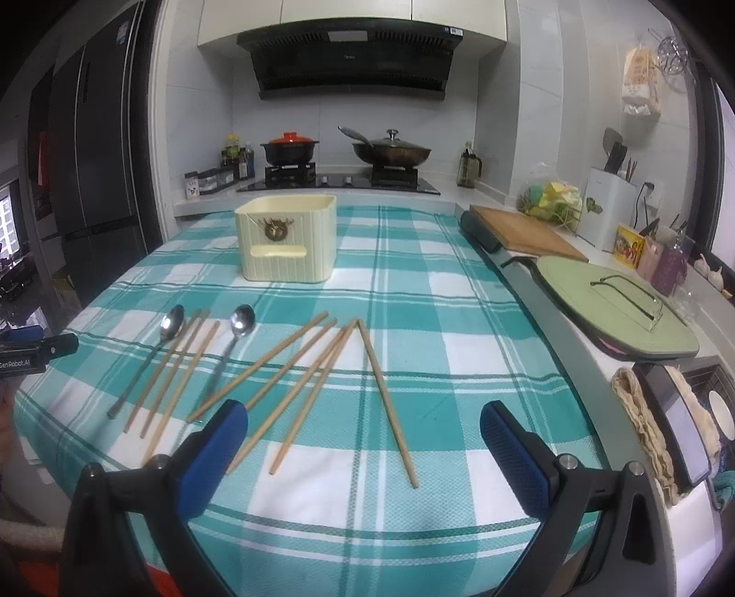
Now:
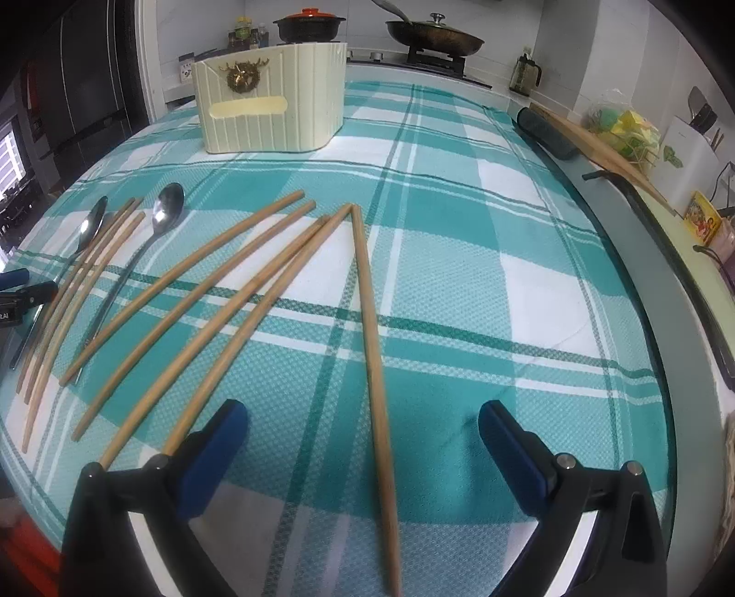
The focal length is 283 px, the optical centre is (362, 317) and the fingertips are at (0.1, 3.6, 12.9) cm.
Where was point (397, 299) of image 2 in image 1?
[389, 363]
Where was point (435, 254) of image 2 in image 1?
[405, 339]
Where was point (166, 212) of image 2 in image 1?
[243, 323]
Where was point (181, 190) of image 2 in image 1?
[251, 310]
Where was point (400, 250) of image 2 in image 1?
[387, 340]
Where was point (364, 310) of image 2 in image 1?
[375, 370]
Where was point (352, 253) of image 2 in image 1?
[363, 345]
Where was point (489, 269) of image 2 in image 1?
[436, 342]
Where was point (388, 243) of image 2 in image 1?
[380, 337]
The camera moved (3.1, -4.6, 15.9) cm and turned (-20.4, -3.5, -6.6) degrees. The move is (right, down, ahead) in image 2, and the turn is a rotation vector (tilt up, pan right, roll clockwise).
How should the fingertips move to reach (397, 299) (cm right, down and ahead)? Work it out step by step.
Match in image 1: (389, 363)
Lens distortion: too large to triangulate
Depth by eye ~ 15.7 cm
Right of the camera = (x - centre x) * depth / focal length = (397 - 362) * 15.7 / 283 = 1.9 cm
Down from the camera = (y - centre y) * depth / focal length = (299 - 317) * 15.7 / 283 = -1.0 cm
From the fingertips = (right, down, depth) - fingertips = (1.9, -1.0, 15.7) - (0.1, 3.6, 12.9) = (1.8, -4.6, 2.8) cm
Between the fingers? no
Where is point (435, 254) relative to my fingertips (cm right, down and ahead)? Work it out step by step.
Match in image 1: (405, 339)
Lens distortion: too large to triangulate
Depth by eye ~ 18.0 cm
Right of the camera ~ 4.8 cm
Down from the camera ~ -4.2 cm
From the fingertips = (right, down, depth) - fingertips = (4.8, -4.2, 18.0) - (0.1, 3.6, 12.9) = (4.7, -7.8, 5.1) cm
Between the fingers? no
